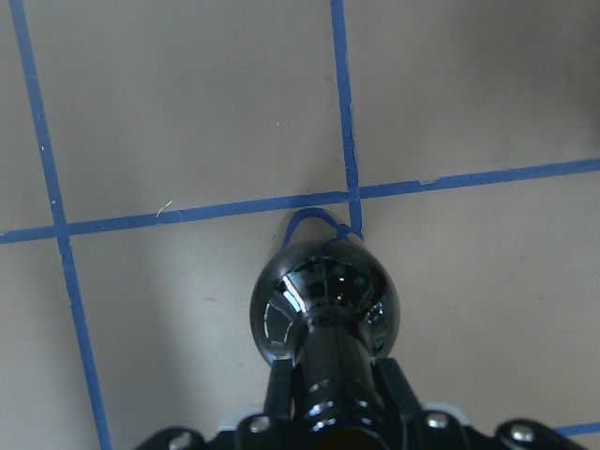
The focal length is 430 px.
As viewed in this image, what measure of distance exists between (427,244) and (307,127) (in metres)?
0.139

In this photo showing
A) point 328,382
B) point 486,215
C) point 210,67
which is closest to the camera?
point 328,382

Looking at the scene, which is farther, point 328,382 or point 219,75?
point 219,75

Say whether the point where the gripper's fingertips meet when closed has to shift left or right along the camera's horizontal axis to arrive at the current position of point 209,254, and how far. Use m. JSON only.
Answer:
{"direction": "left", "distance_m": 0.091}

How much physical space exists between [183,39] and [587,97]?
0.325 meters

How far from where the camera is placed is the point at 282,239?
0.359 metres

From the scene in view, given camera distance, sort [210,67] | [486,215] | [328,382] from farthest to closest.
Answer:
[486,215] → [210,67] → [328,382]

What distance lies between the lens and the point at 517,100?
0.347m

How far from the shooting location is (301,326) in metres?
0.187

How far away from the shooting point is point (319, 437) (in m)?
0.115

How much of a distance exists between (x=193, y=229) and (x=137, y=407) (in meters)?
0.168

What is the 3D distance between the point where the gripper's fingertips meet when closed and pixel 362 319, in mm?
43

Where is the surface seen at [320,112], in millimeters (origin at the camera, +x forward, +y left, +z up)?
(344, -12, 88)

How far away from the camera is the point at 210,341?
0.372 meters

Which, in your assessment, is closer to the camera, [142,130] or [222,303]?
[142,130]

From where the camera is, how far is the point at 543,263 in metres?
0.370

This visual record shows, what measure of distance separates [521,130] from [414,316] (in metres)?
0.177

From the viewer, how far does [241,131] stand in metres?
0.345

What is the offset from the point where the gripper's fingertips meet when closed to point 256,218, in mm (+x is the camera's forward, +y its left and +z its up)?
(196, 51, 63)

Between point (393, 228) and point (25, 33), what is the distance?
1.066 feet

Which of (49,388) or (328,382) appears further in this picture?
(49,388)

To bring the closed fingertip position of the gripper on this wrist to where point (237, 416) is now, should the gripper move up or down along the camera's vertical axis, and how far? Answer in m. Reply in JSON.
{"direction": "down", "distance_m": 0.112}

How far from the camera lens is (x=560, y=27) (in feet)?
1.113

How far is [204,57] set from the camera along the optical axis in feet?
1.098

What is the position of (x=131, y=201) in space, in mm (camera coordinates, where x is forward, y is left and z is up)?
(351, 141, 17)

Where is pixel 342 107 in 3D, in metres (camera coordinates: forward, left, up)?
(0.344, -0.029, 0.091)

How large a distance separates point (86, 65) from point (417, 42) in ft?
0.843
